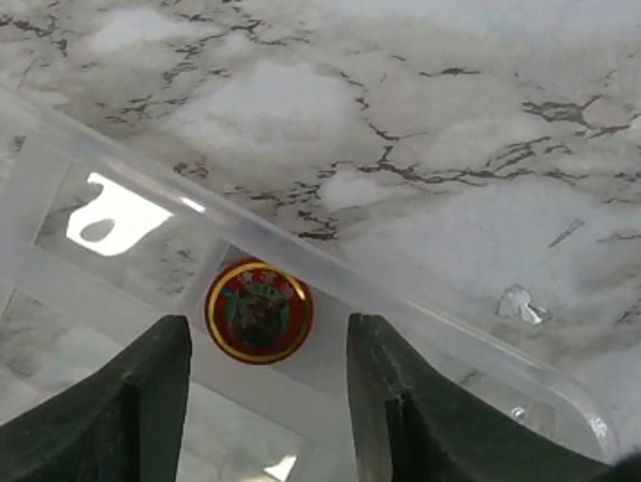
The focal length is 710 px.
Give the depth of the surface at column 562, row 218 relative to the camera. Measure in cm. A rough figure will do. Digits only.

17

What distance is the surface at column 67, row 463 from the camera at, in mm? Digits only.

74

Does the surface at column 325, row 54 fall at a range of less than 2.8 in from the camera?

Nope.

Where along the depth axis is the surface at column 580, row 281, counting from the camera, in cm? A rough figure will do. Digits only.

17

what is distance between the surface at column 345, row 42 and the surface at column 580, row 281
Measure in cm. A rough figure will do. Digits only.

8

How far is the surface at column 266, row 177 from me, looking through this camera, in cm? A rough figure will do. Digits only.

17

